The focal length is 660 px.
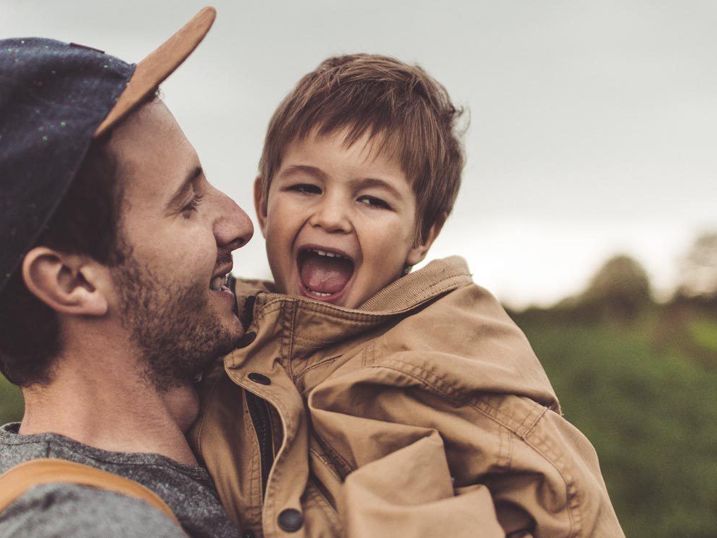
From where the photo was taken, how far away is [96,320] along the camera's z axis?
1.72 metres

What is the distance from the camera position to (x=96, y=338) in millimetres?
1729

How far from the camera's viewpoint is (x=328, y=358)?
2000 millimetres

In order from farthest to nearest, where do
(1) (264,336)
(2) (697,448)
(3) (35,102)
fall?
(2) (697,448)
(1) (264,336)
(3) (35,102)

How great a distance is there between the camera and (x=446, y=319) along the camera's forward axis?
76.2 inches

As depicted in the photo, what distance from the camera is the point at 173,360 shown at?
71.2 inches

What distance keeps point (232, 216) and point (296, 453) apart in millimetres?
743

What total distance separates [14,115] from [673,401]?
11.8 meters

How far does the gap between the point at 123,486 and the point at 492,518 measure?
0.86m

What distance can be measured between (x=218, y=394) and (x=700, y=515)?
15.8 feet

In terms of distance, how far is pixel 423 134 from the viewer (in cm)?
253

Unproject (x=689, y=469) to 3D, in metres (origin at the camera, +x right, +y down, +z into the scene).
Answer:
(3.32, 2.02, 6.83)

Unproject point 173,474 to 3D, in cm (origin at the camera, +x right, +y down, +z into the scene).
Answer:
(-48, 53, 165)

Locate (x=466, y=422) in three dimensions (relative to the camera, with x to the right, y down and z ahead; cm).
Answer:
(28, 41, 175)

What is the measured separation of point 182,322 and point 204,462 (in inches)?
16.5

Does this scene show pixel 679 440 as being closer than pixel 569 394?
Yes

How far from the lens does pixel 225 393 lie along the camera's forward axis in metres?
2.04

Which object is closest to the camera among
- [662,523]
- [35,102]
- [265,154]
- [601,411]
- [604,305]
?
[35,102]

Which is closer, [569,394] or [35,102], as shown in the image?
[35,102]

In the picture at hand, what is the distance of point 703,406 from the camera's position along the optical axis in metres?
11.1

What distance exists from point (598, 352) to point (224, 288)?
633 inches

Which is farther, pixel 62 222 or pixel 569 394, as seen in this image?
pixel 569 394

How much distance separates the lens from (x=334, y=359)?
1994 mm
